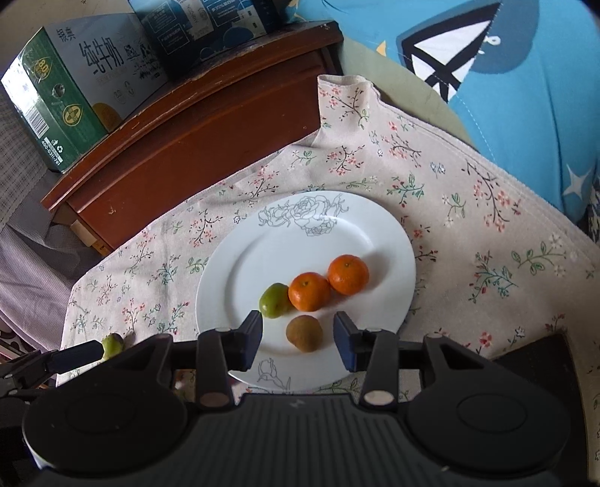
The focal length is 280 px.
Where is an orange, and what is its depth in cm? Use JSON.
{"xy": [309, 291], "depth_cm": 21.0}
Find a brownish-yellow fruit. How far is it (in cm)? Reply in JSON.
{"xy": [303, 332], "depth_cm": 19.0}
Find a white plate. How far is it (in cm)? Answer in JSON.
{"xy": [300, 232], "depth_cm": 28.2}
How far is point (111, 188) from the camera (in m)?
0.334
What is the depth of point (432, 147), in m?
0.195
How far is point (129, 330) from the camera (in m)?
0.291
